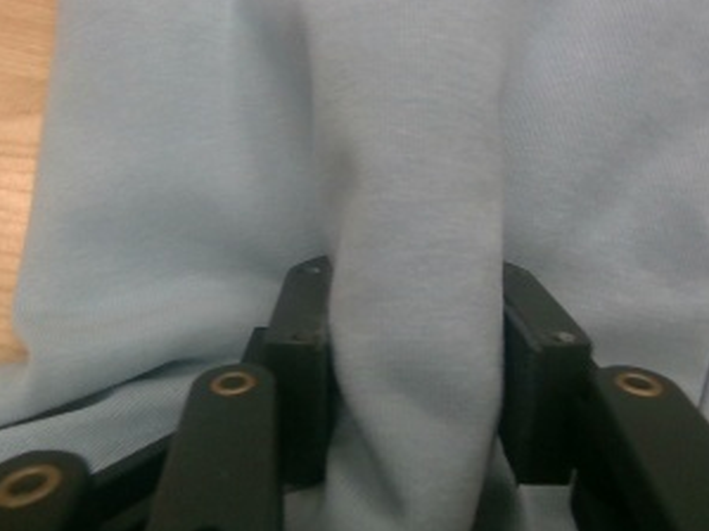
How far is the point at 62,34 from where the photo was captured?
9.9 cm

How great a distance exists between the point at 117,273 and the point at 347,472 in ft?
0.171

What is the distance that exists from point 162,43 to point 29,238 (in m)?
0.042

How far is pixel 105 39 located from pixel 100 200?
3.2cm

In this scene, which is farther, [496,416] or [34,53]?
[34,53]

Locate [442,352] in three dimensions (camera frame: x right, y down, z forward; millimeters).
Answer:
(13, 13, 76)

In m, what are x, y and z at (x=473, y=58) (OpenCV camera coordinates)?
(0.020, -0.034, 0.085)

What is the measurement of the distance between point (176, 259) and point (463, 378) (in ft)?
0.178

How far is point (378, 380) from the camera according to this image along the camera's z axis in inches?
2.99

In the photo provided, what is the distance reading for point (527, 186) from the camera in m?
0.096

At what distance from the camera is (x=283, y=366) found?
74 mm

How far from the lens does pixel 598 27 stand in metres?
0.098

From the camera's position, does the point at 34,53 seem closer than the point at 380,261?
No

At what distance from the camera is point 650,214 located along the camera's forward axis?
9.6 centimetres

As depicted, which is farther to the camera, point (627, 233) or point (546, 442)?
point (627, 233)

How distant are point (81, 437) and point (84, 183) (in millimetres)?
43

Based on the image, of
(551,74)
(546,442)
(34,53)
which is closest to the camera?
(546,442)

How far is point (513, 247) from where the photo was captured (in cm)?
9.8

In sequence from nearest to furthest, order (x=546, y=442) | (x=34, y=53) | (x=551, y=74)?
(x=546, y=442) < (x=551, y=74) < (x=34, y=53)

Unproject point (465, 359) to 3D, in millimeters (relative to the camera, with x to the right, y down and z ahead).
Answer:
(17, 14, 76)

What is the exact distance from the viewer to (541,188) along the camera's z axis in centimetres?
9.6

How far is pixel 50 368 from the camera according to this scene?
0.084 m

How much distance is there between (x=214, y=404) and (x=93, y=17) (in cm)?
7.8
